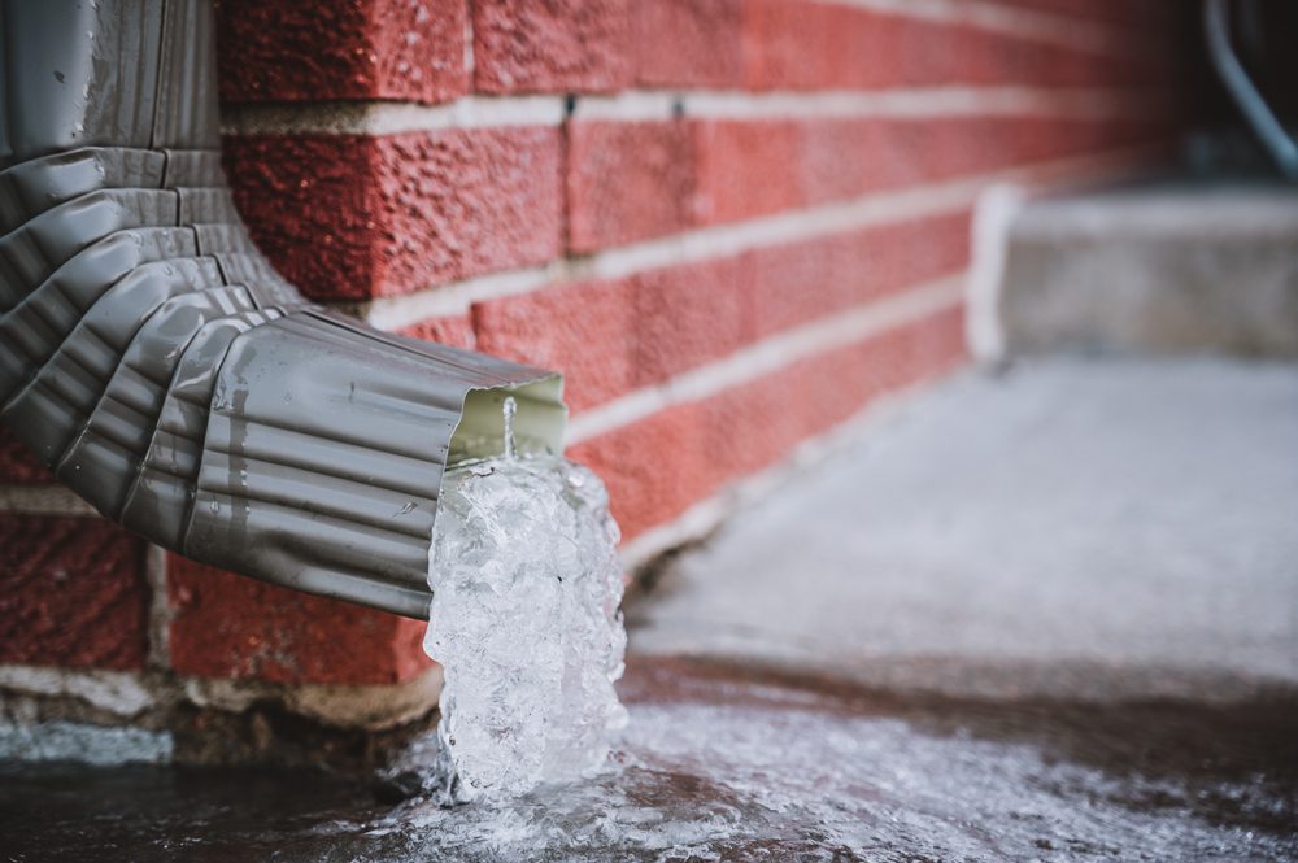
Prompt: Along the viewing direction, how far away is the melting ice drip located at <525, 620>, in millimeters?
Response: 792 mm.

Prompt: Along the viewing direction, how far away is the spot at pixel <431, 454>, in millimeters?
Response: 767 mm.

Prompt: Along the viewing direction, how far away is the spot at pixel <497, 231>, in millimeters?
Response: 900 mm.

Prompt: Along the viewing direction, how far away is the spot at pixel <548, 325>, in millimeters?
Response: 940 mm.

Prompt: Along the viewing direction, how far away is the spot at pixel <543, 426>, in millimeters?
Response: 833 mm.

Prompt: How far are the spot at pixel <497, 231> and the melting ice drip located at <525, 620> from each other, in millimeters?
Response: 189 mm.

